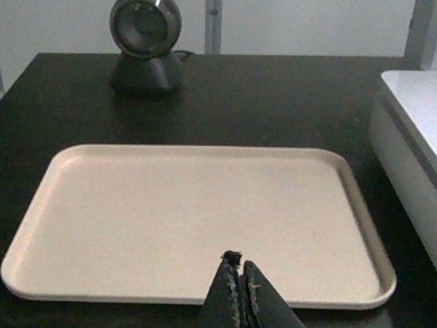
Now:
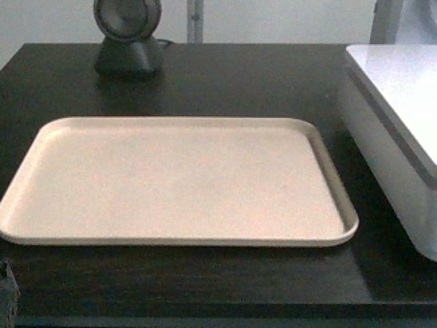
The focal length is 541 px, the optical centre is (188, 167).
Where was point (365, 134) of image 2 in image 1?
[402, 175]
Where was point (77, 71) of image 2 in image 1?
[92, 87]
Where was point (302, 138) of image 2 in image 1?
[332, 173]
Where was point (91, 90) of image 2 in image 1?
[107, 109]
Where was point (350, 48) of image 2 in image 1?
[385, 75]
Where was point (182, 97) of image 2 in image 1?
[203, 119]
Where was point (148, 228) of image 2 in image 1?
[166, 281]
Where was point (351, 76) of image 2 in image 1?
[387, 109]
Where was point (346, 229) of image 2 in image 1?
[382, 290]
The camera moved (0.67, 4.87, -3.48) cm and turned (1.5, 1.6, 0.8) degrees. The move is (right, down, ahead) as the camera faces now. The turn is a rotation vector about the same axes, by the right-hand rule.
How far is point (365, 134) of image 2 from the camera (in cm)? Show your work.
Match in image 1: (402, 175)
Lens distortion: small
Without the rotation = (402, 175) rotated by (-1.5, -1.6, -0.8) degrees = (385, 186)
Parallax in y = 186 − 134 = 52 px
Pixels from centre = 186 − 167 = 19 px
Depth = (focal length × move down − pixels from centre × move ahead) ÷ parallax = (541 × 4.87 − 19 × (-3.48)) ÷ 52 = (2634.67 − (-66.12)) ÷ 52 = 2700.79 ÷ 52 = 51.9 cm
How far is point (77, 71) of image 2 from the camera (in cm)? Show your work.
Match in image 1: (92, 87)
Lens distortion: small
Without the rotation = (92, 87) rotated by (-1.5, -1.6, -0.8) degrees = (76, 102)
Parallax in y = 102 − 71 = 31 px
Pixels from centre = 102 − 167 = -65 px
Depth = (focal length × move down − pixels from centre × move ahead) ÷ parallax = (541 × 4.87 − (-65) × (-3.48)) ÷ 31 = (2634.67 − 226.2) ÷ 31 = 2408.47 ÷ 31 = 77.7 cm
